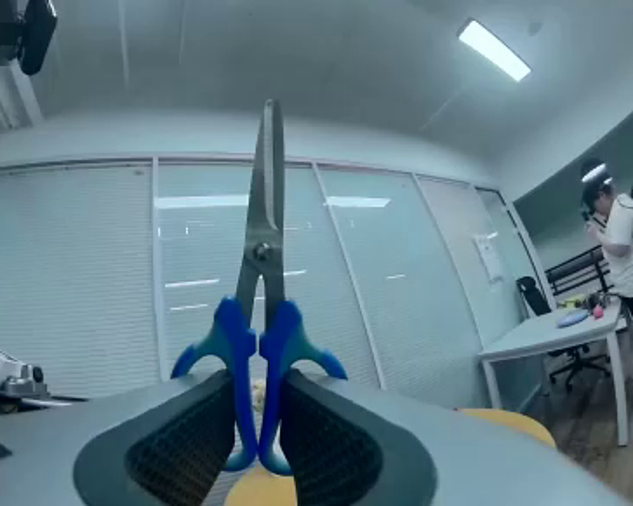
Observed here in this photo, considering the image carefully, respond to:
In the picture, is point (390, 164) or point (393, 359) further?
point (390, 164)

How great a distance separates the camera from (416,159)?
2.637 metres

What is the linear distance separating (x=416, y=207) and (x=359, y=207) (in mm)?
658

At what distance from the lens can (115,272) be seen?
994 millimetres

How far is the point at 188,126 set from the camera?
1510 millimetres

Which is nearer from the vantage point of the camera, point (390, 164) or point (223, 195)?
point (223, 195)

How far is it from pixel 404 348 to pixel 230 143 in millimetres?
1737

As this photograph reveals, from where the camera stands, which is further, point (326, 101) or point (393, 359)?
point (326, 101)

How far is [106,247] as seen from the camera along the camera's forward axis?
1011mm

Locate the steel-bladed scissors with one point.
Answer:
[261, 305]

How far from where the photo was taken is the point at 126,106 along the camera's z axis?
1.331m

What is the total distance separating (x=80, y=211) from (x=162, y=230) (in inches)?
18.24

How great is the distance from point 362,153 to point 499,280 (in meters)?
1.848

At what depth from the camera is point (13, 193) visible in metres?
0.811

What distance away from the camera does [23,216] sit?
81.9 centimetres

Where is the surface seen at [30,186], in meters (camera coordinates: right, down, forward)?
(-1.523, -0.359, 0.877)

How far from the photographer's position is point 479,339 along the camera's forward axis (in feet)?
6.568

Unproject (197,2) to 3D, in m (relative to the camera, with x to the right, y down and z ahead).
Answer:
(-0.797, -1.922, 1.377)
